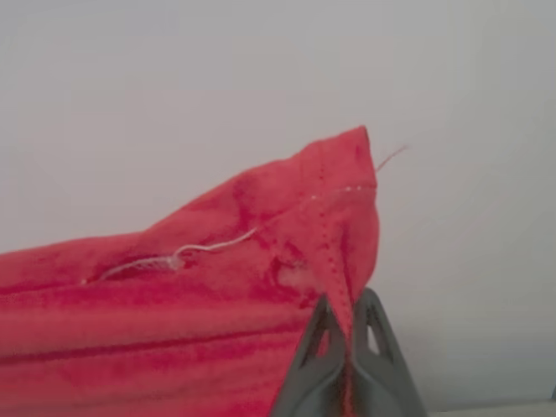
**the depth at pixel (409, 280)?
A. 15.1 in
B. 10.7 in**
A.

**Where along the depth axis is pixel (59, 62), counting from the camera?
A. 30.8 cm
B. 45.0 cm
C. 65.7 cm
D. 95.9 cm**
A.

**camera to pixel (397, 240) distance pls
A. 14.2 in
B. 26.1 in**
A.

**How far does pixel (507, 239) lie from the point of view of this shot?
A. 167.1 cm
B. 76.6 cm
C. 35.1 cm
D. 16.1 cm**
C.

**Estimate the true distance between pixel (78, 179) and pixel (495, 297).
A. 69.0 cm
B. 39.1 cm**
B.

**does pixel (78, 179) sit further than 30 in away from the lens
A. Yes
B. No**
B.

